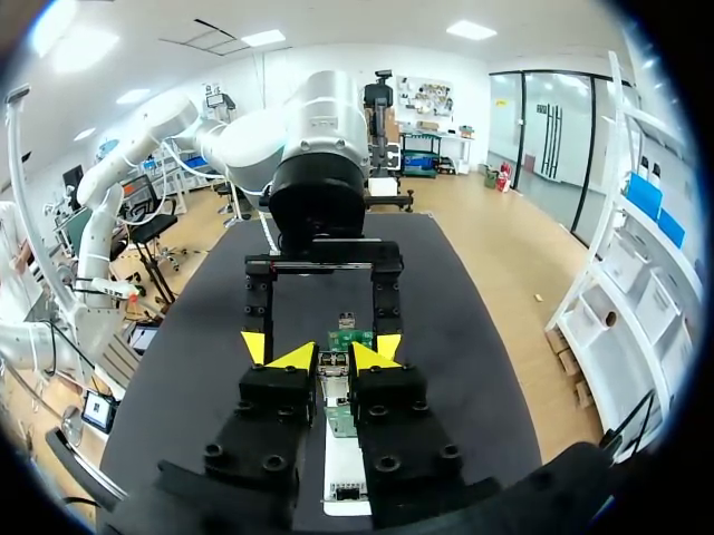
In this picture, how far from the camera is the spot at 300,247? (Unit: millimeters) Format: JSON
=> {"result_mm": 193}
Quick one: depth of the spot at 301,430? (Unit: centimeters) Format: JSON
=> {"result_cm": 6.0}
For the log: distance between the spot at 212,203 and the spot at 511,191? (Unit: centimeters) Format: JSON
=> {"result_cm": 481.6}
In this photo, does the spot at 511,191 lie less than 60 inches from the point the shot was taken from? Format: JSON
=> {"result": false}
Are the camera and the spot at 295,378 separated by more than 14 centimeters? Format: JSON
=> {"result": false}
